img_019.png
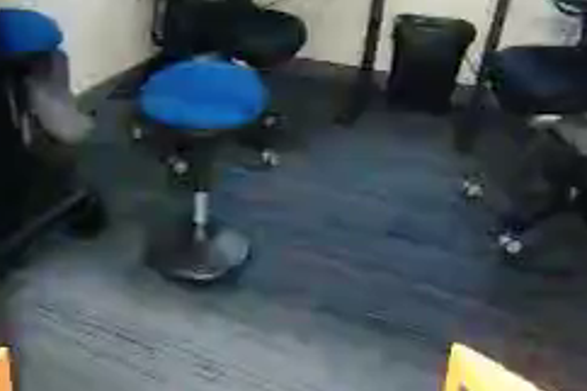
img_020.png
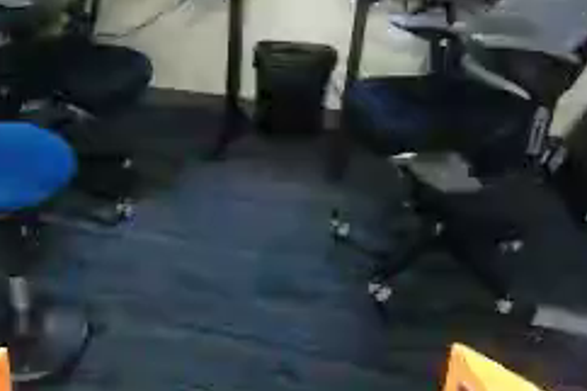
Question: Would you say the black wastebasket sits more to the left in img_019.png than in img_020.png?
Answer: No

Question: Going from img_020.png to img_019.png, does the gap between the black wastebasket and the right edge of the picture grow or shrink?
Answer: Shrink

